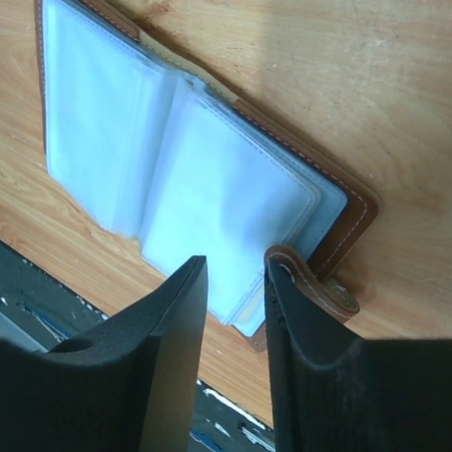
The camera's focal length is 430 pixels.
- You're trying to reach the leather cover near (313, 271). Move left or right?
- Right
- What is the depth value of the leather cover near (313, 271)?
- 0.153 m
